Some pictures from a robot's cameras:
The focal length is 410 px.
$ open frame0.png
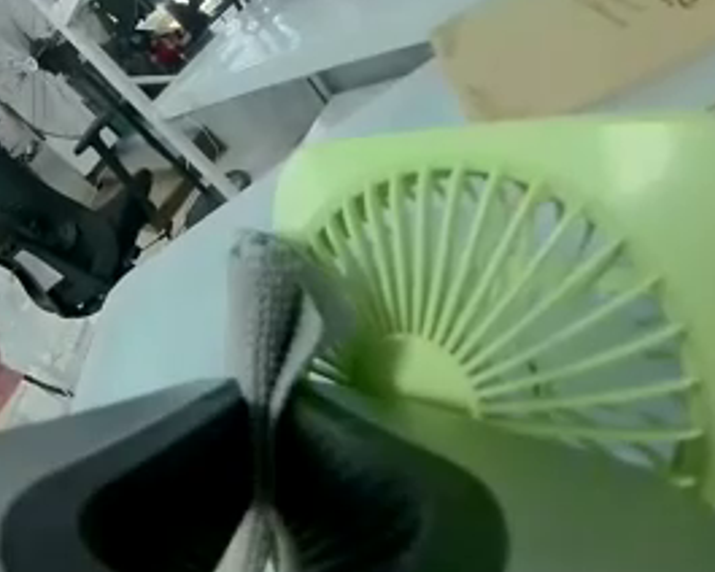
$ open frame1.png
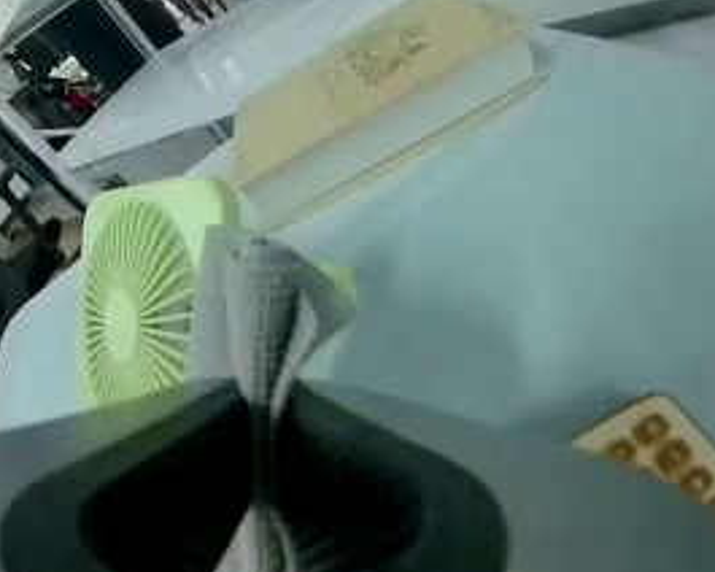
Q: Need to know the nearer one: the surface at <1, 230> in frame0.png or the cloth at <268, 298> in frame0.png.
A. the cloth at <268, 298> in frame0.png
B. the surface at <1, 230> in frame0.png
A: A
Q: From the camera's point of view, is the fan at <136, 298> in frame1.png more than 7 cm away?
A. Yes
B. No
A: A
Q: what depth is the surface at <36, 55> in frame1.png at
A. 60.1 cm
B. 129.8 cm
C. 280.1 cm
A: C
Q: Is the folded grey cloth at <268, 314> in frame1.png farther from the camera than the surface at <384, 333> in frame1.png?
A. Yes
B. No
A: B
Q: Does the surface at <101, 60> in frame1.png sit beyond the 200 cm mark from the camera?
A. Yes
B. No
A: B
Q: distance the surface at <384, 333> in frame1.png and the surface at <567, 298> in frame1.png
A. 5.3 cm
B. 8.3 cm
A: B
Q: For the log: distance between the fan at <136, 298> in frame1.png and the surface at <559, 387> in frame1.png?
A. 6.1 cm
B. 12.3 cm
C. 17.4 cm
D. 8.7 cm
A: C
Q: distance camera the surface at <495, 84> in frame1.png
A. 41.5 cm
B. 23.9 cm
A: B
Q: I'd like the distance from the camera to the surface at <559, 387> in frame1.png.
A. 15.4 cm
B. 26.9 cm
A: A
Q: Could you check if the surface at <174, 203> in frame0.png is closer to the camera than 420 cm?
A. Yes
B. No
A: A
